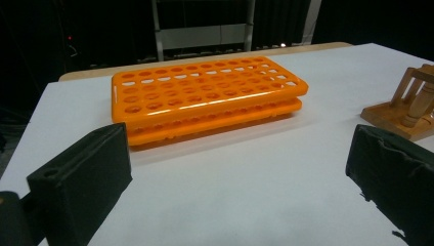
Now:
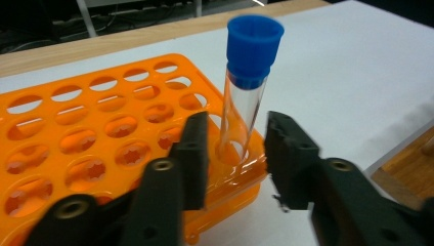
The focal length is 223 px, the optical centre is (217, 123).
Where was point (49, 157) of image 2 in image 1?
[223, 79]
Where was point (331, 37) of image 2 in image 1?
[351, 62]
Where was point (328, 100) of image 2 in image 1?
[342, 89]
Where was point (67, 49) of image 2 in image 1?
[186, 62]
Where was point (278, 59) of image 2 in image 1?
[314, 70]
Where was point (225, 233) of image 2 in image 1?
[285, 123]
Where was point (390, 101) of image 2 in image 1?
[383, 92]
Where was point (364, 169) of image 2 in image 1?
[358, 114]
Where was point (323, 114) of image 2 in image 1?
[338, 93]
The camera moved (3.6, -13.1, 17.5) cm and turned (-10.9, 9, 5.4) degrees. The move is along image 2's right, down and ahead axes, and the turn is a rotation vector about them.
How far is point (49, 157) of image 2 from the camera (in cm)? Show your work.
Same point in image 1: (223, 79)
Lens distortion: small
Corrected for the turn = (223, 79) rotated by (10.9, -9, -5.4) degrees = (180, 33)
Disparity in x = 180 - 49 = 131 px
Pixels from centre = 180 - 217 = -37 px
Depth = (focal length * move right - pixels from centre * move ahead) / disparity = (223 * 3.6 - (-37) * 17.5) / 131 = (802.8 - (-647.5)) / 131 = 1450.3 / 131 = 11.1 cm
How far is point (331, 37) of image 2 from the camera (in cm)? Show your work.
Same point in image 1: (351, 62)
Lens distortion: small
Corrected for the turn = (351, 62) rotated by (10.9, -9, -5.4) degrees = (307, 9)
Disparity in y = 9 - 37 = -28 px
Pixels from centre = 9 - 123 = -114 px
Depth = (focal length * move down - pixels from centre * move ahead) / disparity = (223 * (-13.1) - (-114) * 17.5) / (-28) = (-2921.3 - (-1995)) / (-28) = -926.3 / (-28) = 33.1 cm
